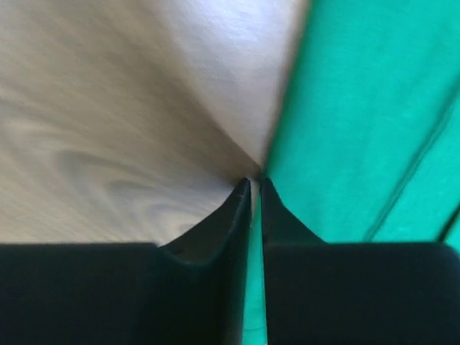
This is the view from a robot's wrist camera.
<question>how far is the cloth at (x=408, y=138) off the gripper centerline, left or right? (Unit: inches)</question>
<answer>right by 3.1</answer>
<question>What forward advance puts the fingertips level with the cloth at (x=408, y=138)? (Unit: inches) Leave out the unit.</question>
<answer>1.2</answer>
